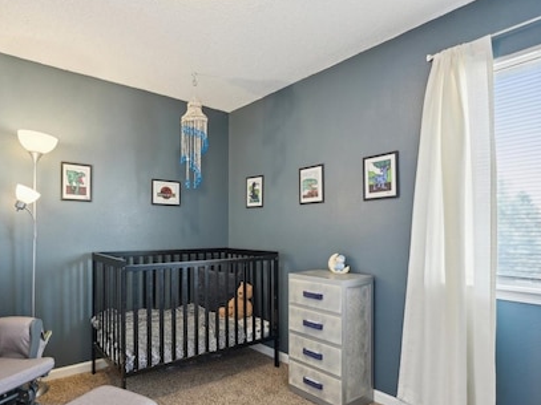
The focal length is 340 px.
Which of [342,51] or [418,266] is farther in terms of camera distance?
[342,51]

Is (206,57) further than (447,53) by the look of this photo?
Yes

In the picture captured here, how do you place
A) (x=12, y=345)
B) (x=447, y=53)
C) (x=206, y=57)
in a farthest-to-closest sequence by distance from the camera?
(x=206, y=57)
(x=447, y=53)
(x=12, y=345)

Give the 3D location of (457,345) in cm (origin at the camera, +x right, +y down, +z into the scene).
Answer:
(102, 82, 208)

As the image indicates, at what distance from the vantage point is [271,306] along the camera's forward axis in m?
3.14

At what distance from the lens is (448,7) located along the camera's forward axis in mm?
2400

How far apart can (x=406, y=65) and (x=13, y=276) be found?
3256 mm

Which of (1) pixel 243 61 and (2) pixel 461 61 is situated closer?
(2) pixel 461 61

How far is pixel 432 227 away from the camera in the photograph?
2.27 m

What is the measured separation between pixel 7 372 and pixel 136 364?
802 mm

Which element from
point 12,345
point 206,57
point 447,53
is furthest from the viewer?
point 206,57

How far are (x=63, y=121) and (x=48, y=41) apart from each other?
62 cm

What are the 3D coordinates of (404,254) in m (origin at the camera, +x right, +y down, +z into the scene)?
(0.89, 0.37, 2.54)

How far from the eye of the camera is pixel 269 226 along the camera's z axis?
3550mm

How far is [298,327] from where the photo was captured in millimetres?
2615

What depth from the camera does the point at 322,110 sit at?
3131 mm

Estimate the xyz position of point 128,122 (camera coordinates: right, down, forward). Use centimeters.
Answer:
(-136, -75, 313)

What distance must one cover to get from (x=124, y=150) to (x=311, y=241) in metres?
1.92

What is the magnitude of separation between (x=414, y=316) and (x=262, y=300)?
125 centimetres

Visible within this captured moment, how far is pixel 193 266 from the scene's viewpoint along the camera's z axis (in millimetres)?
2557

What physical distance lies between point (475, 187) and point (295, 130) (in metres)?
1.61

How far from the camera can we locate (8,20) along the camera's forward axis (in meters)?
2.06

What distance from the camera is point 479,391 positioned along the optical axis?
2.02 m
